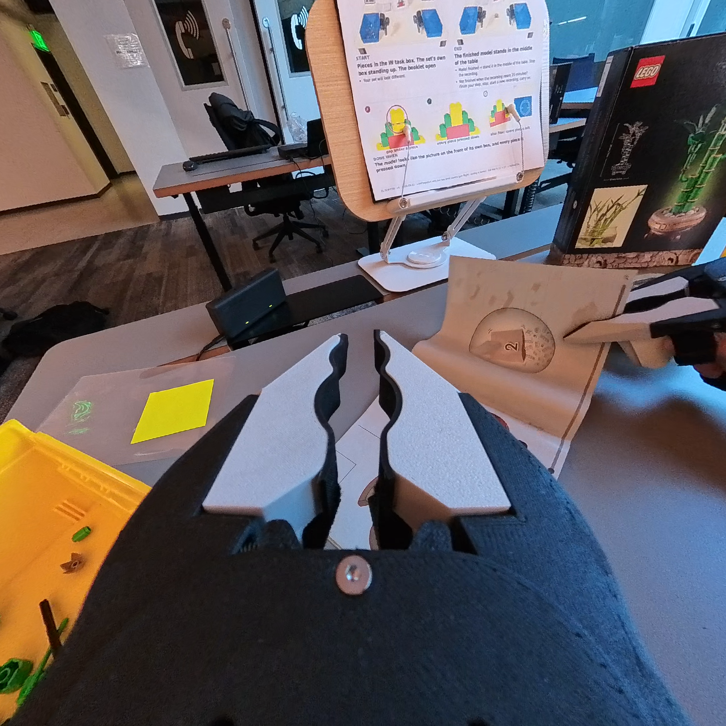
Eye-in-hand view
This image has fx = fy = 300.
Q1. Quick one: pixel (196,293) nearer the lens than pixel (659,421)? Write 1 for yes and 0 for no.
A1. 0

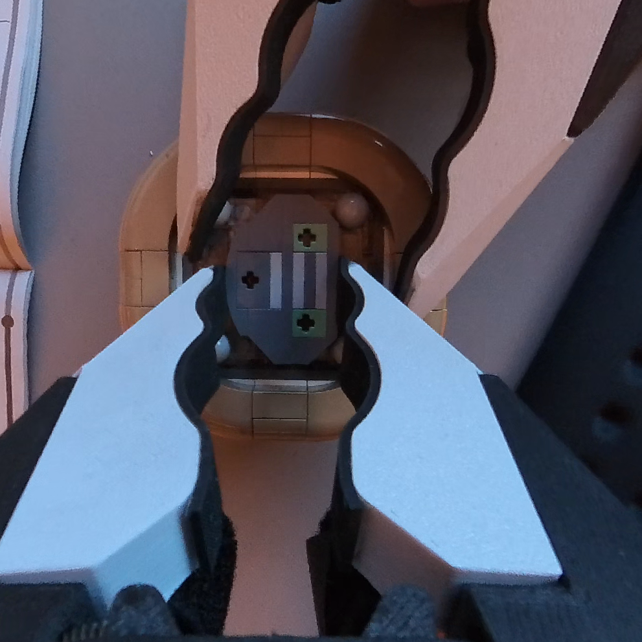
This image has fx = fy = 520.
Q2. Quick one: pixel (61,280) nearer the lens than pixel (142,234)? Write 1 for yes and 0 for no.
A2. 0

